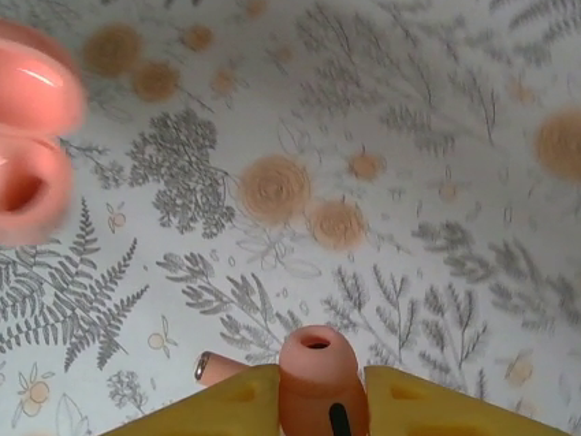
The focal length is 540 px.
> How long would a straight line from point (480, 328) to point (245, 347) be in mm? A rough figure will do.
123
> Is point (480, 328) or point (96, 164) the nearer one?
point (480, 328)
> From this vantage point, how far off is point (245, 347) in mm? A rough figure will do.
286
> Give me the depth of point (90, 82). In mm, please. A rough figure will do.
342
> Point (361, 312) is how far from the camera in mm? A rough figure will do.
284
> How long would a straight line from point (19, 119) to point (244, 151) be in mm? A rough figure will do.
213
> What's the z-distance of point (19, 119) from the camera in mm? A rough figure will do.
106
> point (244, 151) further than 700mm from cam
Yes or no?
No
